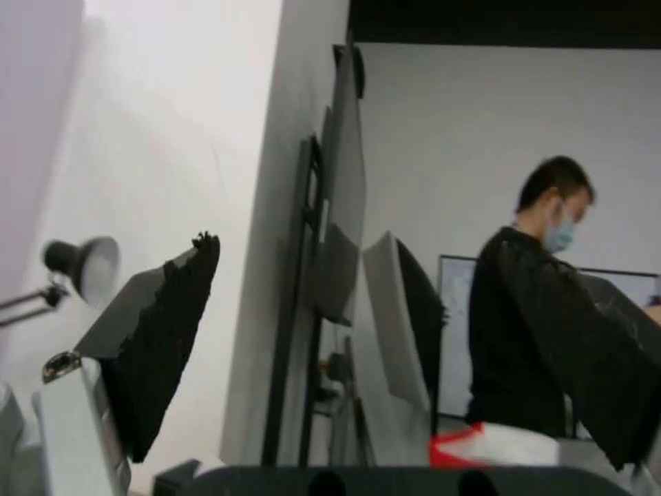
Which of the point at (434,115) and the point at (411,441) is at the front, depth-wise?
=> point at (411,441)
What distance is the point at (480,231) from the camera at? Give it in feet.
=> 10.2
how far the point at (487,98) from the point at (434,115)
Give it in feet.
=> 1.7
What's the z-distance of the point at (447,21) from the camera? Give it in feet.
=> 11.3
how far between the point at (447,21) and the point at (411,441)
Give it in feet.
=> 10.2
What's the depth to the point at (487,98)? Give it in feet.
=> 10.8
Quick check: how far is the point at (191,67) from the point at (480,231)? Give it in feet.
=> 9.1
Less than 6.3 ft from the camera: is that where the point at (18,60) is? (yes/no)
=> yes
